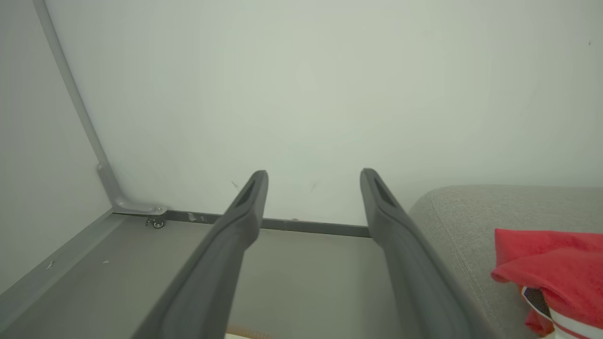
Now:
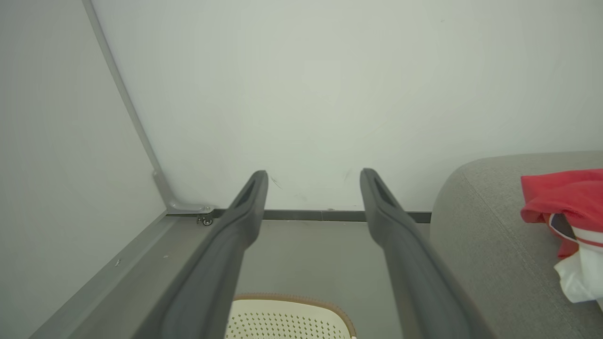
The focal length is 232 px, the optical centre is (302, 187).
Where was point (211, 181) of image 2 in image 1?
[165, 180]
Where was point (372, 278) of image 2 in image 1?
[331, 298]
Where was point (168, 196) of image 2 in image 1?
[115, 192]
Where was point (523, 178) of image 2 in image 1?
[496, 231]
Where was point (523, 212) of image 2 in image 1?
[493, 274]
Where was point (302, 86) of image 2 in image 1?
[270, 86]
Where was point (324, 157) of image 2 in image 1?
[291, 165]
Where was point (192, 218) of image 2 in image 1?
[142, 218]
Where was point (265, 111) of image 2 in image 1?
[228, 109]
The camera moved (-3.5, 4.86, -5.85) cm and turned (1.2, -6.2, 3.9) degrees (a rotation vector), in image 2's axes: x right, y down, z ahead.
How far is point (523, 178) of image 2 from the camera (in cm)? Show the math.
Match in image 1: (496, 231)
Lens distortion: too large to triangulate
Estimated depth ≈ 27.1 cm
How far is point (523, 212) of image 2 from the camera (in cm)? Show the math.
Match in image 1: (493, 274)
Lens distortion: too large to triangulate
Estimated depth ≈ 25.6 cm
